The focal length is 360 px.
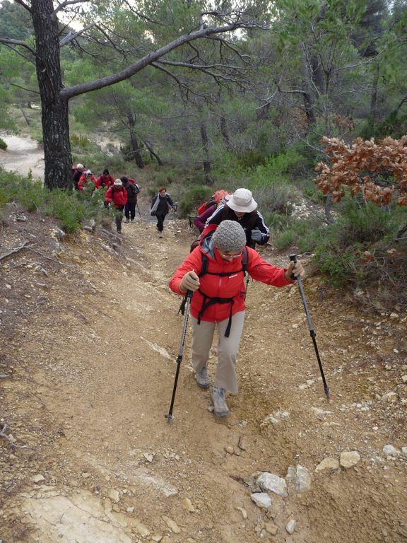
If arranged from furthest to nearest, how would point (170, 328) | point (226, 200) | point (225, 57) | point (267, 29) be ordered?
point (225, 57), point (267, 29), point (170, 328), point (226, 200)

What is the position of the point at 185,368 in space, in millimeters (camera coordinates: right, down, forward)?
(-208, 1120, 4156)

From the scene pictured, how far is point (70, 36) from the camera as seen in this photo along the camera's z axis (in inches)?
305

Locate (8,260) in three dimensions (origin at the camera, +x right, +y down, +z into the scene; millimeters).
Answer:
(-2510, -141, 4633)

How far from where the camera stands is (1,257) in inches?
178

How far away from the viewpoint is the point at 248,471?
9.37ft

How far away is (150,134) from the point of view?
18562mm

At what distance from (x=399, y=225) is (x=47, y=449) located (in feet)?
16.1

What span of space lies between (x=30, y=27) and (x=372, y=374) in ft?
33.3

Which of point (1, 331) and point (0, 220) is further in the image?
point (0, 220)

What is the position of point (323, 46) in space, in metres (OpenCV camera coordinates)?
(2.04, -3.81, 6.10)

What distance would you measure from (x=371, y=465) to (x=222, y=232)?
2.09 m

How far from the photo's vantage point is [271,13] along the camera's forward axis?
732cm

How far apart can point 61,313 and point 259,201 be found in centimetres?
692

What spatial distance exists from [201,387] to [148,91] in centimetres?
1663

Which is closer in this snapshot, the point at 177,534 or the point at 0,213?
the point at 177,534

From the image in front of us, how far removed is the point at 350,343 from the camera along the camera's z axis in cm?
420

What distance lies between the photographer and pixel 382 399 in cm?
331

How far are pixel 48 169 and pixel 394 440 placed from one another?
7540 millimetres

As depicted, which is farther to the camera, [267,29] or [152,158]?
[152,158]

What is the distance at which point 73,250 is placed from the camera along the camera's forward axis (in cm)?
597

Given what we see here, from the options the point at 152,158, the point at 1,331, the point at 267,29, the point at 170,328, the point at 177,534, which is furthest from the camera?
the point at 152,158

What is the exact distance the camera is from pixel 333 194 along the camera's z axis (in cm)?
455
